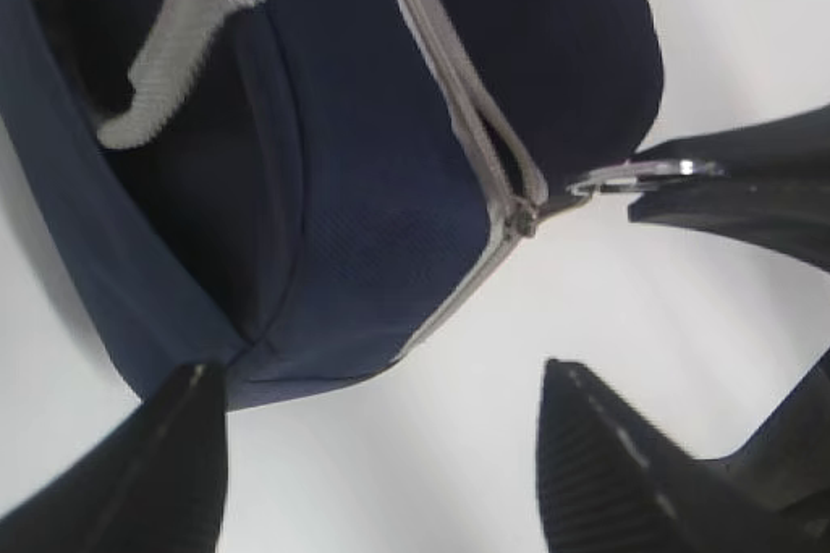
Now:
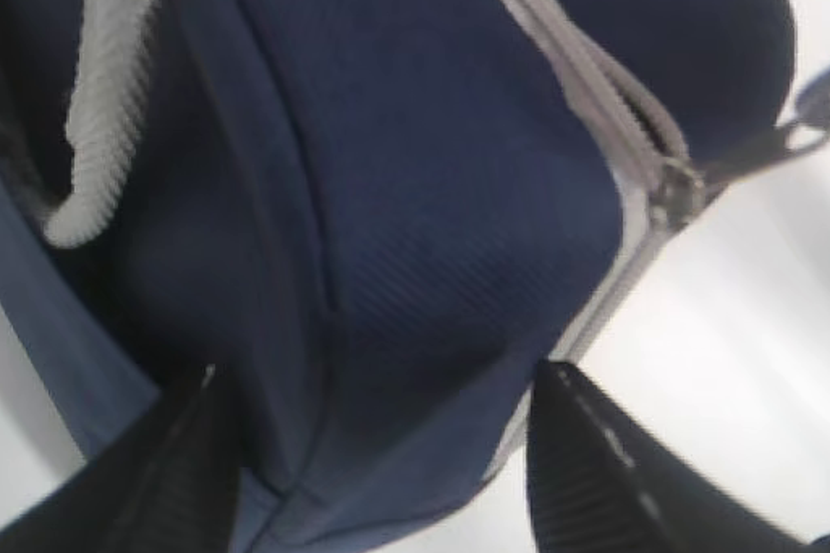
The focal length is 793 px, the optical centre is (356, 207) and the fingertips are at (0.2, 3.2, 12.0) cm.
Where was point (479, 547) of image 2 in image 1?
[381, 409]
